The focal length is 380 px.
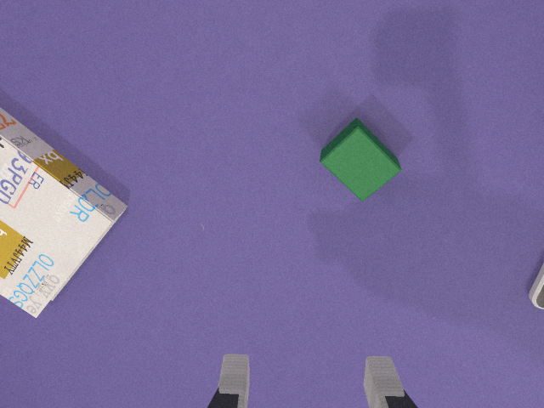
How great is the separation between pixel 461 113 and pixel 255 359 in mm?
262

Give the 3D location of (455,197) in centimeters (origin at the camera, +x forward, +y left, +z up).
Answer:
(24.9, -11.8, 0.4)

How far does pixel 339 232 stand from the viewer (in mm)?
274

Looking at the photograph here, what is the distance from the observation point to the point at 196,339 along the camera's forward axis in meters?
0.348

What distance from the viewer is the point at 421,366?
0.322 meters

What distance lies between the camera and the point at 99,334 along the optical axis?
365 mm

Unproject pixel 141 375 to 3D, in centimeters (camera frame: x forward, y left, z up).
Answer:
(38.4, 13.0, -17.1)

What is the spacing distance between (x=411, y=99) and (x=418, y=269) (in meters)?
0.123

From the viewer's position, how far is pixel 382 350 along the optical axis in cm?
32.0

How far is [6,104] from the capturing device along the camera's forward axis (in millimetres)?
267

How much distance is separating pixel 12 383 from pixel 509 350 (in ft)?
1.627

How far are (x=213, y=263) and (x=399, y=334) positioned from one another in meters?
0.159

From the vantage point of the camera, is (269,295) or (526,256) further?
(269,295)

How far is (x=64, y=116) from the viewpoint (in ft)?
0.867

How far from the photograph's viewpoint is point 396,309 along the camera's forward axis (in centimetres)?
29.8

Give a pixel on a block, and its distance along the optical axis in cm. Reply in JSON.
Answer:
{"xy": [359, 160], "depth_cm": 22.5}

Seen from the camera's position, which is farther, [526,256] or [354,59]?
[526,256]
